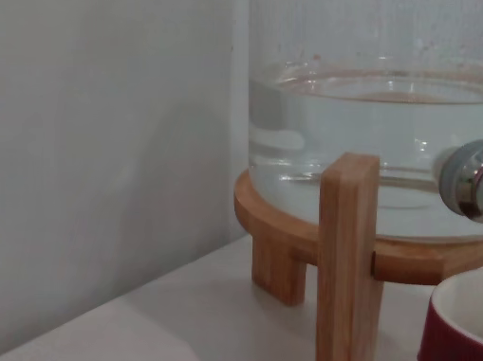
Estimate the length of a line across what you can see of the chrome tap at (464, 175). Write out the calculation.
True span ≈ 2.7 cm
Endpoints: (464, 145), (464, 215)
Span in the image = 215 - 145 = 70 px
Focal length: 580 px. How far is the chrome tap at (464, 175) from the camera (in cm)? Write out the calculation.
Depth = focal length * true span / span in the image = 580 * 2.7 / 70 = 22.4 cm
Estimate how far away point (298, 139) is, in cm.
25.5
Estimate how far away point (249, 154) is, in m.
0.30
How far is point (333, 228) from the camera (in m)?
0.21
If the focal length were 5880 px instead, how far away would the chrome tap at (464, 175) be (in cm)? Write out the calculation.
Depth = focal length * true span / span in the image = 5880 * 2.7 / 70 = 226.8 cm
